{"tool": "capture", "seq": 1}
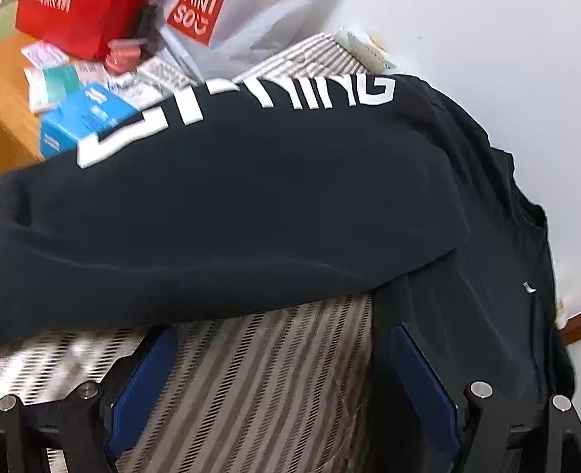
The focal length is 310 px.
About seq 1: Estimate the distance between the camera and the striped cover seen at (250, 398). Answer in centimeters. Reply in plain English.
11.9cm or so.
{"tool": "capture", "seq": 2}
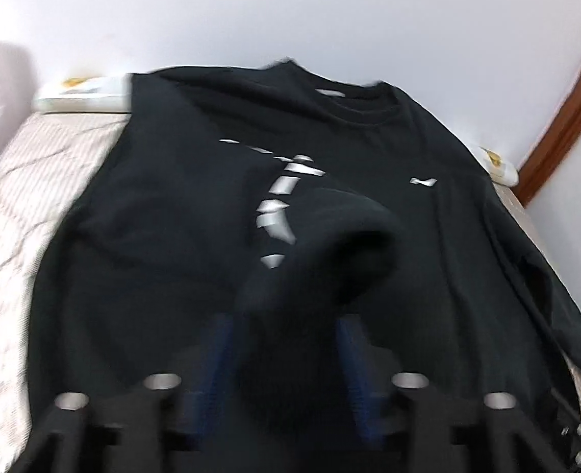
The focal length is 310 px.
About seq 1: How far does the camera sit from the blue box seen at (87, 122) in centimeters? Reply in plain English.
That's 23.9cm.
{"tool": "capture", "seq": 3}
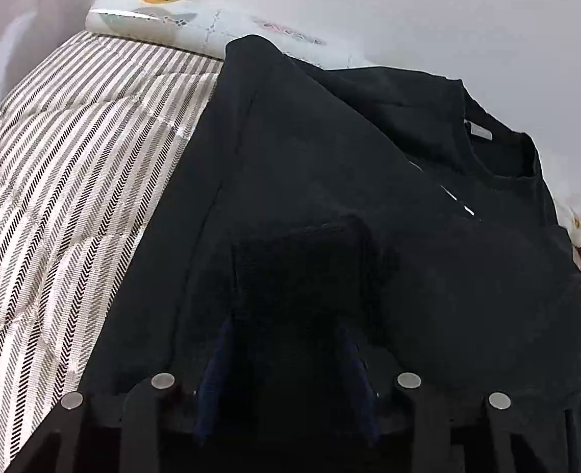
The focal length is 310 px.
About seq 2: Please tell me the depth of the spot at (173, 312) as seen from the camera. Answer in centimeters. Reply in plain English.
That's 19.4cm.
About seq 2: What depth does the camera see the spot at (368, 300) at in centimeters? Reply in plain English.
Maybe 24.8cm.
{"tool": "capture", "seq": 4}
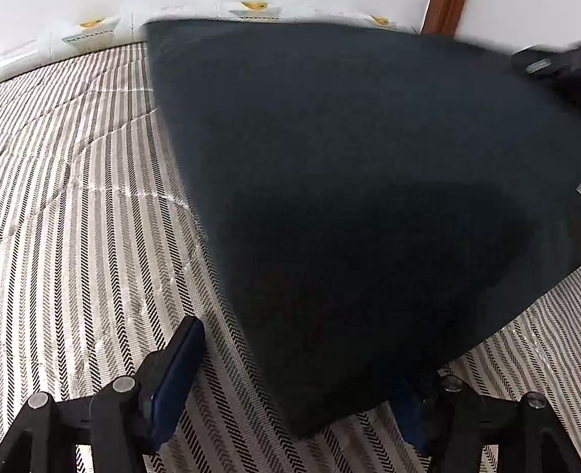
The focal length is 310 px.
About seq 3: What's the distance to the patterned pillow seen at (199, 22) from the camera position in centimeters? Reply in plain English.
Maybe 20.6cm.
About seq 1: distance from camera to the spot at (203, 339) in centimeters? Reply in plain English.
It's roughly 11.9cm from the lens.
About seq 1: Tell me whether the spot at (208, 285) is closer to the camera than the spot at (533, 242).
yes
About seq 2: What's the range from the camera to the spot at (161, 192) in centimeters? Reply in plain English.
It's roughly 23.4cm from the lens.
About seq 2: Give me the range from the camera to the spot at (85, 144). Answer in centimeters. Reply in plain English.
Depth: 28.1cm.
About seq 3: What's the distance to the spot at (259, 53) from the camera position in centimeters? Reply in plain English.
I'd estimate 18.0cm.
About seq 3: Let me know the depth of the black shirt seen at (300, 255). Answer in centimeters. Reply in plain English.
12.5cm or so.
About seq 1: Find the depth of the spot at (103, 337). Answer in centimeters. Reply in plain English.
Depth: 9.5cm.
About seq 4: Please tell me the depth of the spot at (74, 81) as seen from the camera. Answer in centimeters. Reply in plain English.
It's about 25.9cm away.
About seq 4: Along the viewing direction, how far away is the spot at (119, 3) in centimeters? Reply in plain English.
It's roughly 29.6cm from the lens.
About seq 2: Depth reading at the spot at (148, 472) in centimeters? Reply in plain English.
About 4.2cm.
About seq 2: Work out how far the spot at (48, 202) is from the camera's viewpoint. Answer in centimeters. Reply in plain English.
I'd estimate 22.5cm.
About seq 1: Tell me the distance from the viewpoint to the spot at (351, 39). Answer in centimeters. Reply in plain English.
The depth is 38.1cm.
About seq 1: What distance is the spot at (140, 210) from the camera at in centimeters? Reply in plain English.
It's roughly 11.9cm from the lens.
